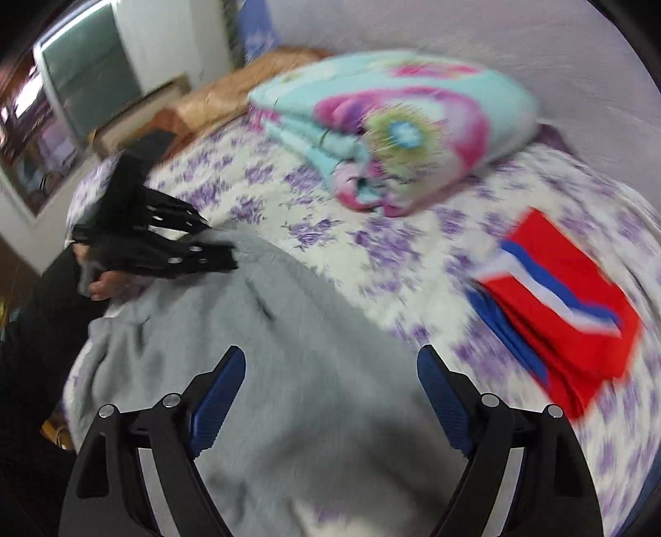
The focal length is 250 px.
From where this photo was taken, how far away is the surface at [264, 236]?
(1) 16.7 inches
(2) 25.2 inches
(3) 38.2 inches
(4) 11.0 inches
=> 4
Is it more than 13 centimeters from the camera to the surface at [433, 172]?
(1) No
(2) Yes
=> 2
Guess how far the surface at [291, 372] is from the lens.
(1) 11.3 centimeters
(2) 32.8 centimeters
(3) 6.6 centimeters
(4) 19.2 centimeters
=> 4
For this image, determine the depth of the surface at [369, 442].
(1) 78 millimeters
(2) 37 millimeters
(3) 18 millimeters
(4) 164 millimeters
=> 4
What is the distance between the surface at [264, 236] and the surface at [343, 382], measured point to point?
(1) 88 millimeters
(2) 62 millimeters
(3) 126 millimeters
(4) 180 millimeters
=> 4
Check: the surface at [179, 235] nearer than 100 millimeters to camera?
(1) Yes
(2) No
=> 2
